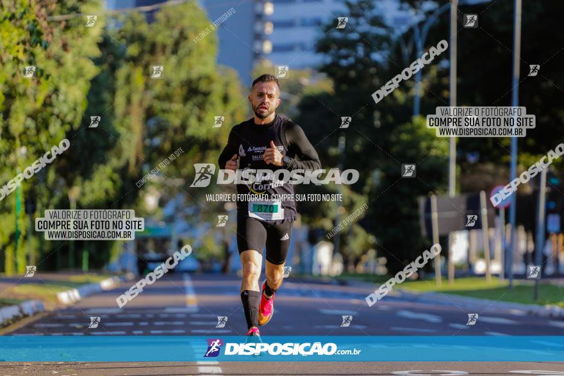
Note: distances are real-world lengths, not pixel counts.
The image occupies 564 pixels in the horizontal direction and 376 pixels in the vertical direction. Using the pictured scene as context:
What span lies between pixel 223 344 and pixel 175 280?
121 ft

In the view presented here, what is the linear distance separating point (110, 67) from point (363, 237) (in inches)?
1498

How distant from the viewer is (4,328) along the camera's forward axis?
15.8m

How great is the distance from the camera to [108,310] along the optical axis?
68.2ft

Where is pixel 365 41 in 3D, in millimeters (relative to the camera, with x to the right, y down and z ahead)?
(4022, -7027, 54875)

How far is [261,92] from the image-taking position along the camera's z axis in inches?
380

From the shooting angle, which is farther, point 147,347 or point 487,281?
point 487,281

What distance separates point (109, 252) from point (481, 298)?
3340cm

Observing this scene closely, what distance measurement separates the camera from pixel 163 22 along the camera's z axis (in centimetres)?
5100

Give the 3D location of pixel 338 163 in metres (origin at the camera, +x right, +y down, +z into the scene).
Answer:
(2.96, -1.31, 59.59)

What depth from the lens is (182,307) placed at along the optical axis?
21922mm

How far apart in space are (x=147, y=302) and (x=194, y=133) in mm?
27826

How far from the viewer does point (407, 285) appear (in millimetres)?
39562

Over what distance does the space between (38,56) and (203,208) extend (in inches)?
1968

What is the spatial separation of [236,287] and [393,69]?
19.7 meters

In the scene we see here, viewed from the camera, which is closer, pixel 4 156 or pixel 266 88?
pixel 266 88

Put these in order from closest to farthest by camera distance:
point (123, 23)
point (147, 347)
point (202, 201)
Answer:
point (147, 347) → point (123, 23) → point (202, 201)

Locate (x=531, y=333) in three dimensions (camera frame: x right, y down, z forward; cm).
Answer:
(348, 203, 1591)

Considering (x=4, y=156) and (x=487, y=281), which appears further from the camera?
(x=487, y=281)

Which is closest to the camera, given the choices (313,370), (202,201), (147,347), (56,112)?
(313,370)

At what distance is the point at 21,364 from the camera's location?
1008 centimetres

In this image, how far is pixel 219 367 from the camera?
32.2 ft

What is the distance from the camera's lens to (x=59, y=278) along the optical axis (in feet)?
123
